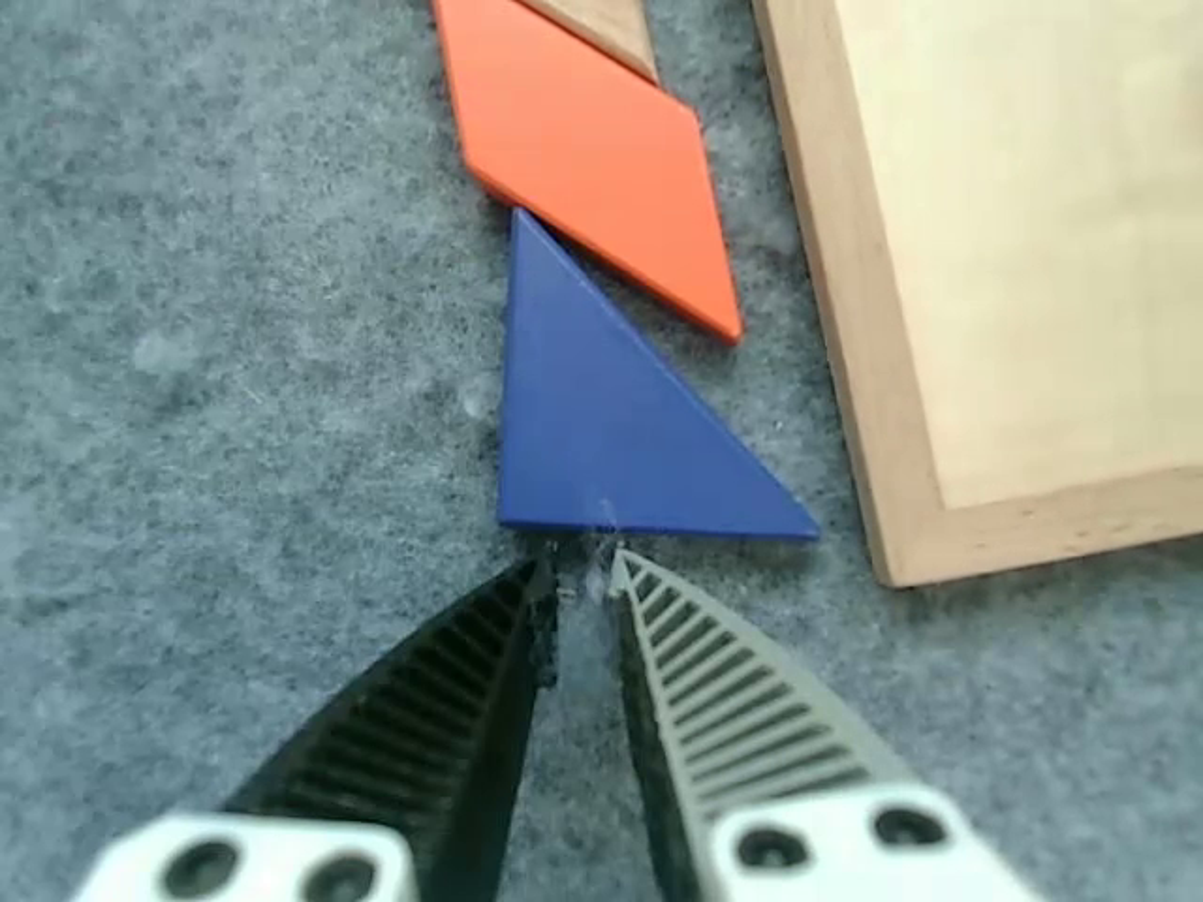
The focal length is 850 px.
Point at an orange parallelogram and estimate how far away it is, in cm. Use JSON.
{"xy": [593, 153], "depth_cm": 12.5}
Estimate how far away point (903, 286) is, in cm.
12.8
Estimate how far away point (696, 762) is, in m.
0.083
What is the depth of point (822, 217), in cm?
12.4
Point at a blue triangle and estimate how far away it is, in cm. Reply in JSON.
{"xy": [606, 423], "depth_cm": 12.3}
